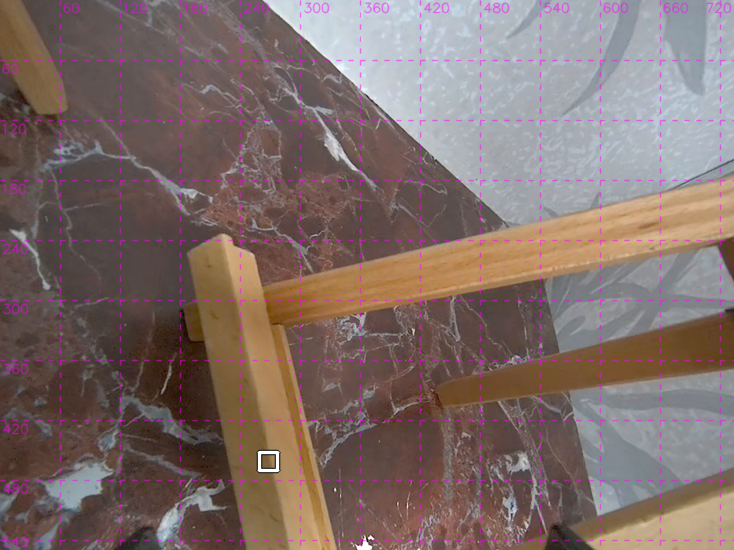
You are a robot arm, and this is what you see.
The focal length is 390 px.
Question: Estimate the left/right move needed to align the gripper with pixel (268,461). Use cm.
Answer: Measured sideways from the fingers, the position of pixel (268,461) is 3.3 centimetres left.

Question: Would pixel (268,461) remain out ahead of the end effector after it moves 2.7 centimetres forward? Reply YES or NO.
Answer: YES.

